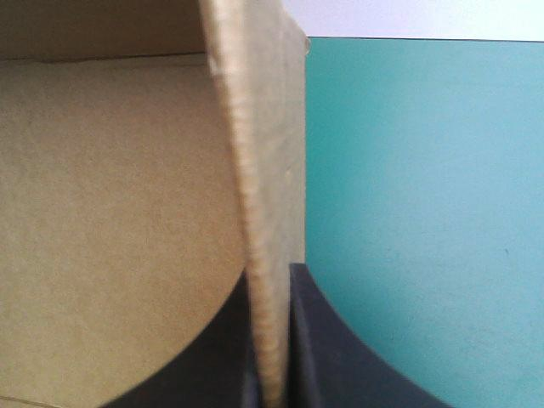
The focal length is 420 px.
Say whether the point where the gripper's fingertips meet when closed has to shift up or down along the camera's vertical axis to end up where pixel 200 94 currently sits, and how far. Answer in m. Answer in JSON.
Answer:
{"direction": "up", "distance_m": 0.068}

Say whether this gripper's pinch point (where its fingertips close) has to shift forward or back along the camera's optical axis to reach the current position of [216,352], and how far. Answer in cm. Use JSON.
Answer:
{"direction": "back", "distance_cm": 4.7}

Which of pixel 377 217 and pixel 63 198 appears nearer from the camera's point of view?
pixel 63 198

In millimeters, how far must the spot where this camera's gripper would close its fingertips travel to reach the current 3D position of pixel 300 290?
23

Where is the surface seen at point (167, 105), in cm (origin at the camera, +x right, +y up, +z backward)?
(-4.2, 3.2, -17.2)

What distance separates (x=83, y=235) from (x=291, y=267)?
4.52 inches

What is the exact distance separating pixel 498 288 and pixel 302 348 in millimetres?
315

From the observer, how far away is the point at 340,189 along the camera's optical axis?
1.351ft

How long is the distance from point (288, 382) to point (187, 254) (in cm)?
9.6

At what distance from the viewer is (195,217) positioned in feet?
0.575

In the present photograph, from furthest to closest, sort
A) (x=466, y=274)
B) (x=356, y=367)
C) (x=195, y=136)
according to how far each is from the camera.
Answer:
(x=466, y=274) → (x=195, y=136) → (x=356, y=367)

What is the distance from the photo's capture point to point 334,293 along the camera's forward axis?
1.238 feet

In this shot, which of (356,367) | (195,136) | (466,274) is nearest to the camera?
(356,367)

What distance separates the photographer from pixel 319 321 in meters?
0.087

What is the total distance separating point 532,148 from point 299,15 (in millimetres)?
299

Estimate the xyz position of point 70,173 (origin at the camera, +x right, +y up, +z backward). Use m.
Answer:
(-0.088, 0.005, -0.185)

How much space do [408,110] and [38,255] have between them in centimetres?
34.8

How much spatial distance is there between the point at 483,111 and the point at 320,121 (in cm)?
15.4

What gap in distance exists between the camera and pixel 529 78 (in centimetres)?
39.0

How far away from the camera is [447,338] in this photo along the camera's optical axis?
0.335m

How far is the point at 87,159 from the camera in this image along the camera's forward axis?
0.182 meters

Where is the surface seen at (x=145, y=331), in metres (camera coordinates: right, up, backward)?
(-0.056, -0.065, -0.188)

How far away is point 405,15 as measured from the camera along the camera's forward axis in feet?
1.530

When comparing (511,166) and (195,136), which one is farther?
(511,166)

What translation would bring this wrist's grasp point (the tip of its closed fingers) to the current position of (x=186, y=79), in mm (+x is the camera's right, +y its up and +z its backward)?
(-35, 74, -46)

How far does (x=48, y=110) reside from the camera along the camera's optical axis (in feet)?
0.605
